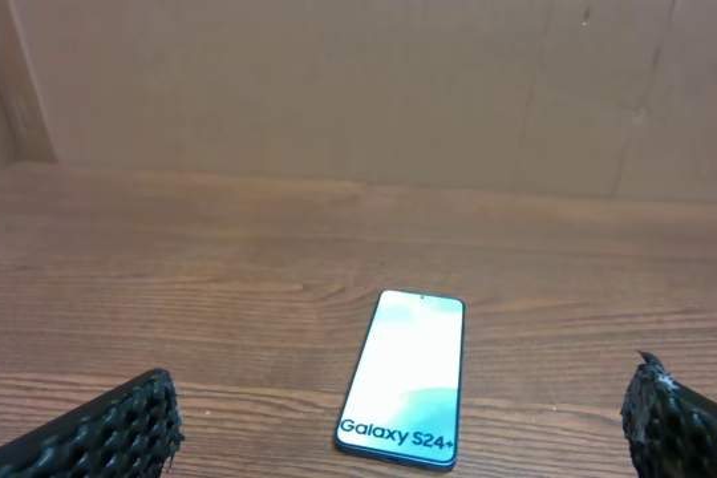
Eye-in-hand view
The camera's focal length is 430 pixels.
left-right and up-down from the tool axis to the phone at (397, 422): right: 0.6 centimeters, down: 15.0 centimeters
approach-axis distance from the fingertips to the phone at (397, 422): 12.2 centimeters
